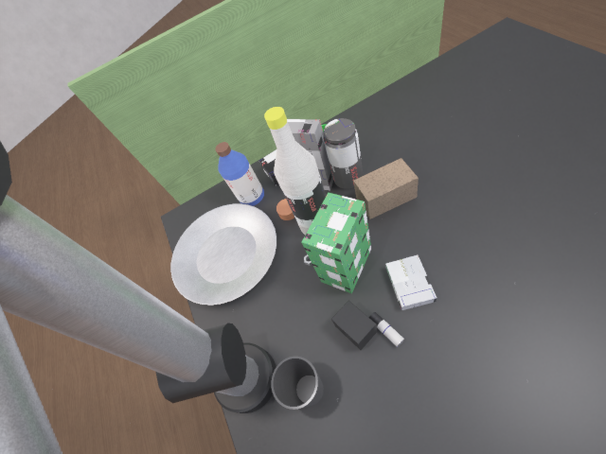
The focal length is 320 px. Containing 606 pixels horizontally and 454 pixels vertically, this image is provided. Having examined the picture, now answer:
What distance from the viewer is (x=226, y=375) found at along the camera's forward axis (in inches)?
15.88

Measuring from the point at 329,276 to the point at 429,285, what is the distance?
176mm

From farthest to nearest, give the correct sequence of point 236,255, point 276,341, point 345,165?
point 236,255, point 345,165, point 276,341

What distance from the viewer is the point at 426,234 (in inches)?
25.37

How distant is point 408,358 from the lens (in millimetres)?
535

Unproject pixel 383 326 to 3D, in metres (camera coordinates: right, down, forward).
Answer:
(0.138, 0.170, 0.553)

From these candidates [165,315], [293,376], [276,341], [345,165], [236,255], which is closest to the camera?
[165,315]

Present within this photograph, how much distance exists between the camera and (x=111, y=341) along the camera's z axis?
0.945 ft

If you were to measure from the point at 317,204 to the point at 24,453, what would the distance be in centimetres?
51.2

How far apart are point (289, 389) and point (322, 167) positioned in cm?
43.1

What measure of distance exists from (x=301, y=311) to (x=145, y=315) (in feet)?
1.170

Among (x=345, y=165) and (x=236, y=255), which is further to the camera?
(x=236, y=255)

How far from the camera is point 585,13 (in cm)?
178.1

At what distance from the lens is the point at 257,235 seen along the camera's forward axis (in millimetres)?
734

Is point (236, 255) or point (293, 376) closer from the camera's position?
point (293, 376)

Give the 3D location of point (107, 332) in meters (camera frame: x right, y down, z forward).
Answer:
(-0.168, 0.091, 0.278)

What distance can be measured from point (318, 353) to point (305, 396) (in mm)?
72

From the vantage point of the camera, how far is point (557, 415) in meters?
0.453

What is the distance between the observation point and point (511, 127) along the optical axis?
2.400 ft

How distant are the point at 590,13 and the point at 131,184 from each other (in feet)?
9.072

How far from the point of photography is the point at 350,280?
1.910 ft

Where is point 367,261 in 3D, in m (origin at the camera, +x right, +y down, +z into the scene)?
(0.129, 0.069, 0.644)
